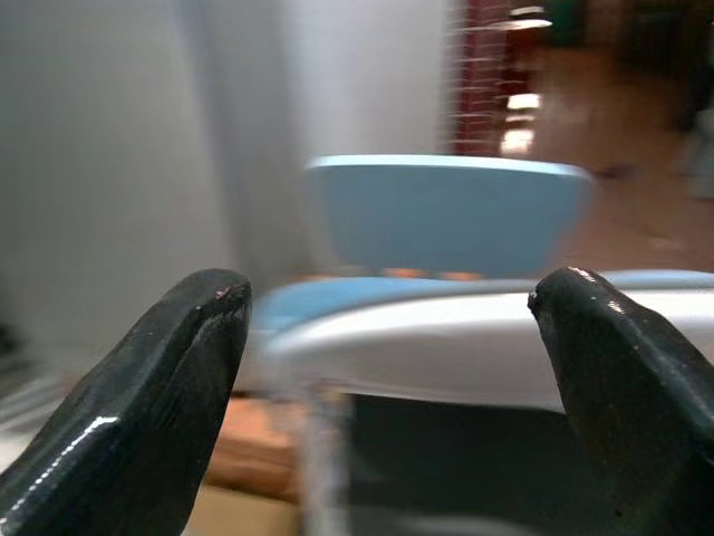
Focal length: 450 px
I need to know which of the surface at (388, 85) and the surface at (187, 340) is farther from the camera. Reply in plain English. The surface at (388, 85) is the farther one.
Looking at this photo, what's the depth of the surface at (10, 254), in millimetres? Reply in plain English. About 795mm from the camera.
What's the range from the camera to the surface at (126, 365), in millimetres? Reply in plain English. I'd estimate 63mm.
Is the surface at (173, 357) or the surface at (434, 25) the nearer one? Reply in plain English. Should be the surface at (173, 357).
What's the distance from my viewpoint to the surface at (577, 377), in millimetres? Reply in plain English. Roughly 84mm.
How far is the surface at (173, 357) from the surface at (434, 25), in millimetres? Reply in plain English. approx 891mm
what's the real distance the surface at (10, 254) to the surface at (187, 340)
I need it in millimetres. Reply in plain English. It's about 932mm.
dist the surface at (126, 365) to the surface at (388, 85), in millimetres? Reply in plain English. approx 906mm
